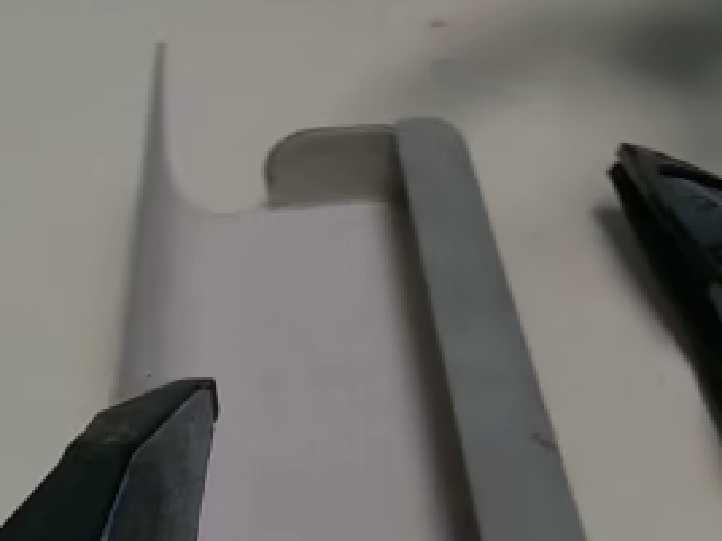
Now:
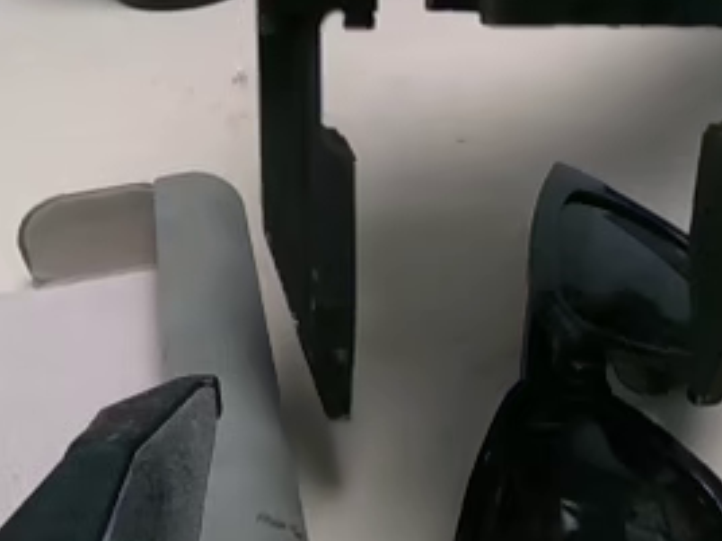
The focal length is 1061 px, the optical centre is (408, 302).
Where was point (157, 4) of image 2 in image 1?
out of view
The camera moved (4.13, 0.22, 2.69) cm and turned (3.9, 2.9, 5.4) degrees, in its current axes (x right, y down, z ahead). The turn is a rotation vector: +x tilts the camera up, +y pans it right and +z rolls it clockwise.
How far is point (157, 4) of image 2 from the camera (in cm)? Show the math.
Same point in image 1: out of view, so can't triangulate
Depth ≈ 41.7 cm
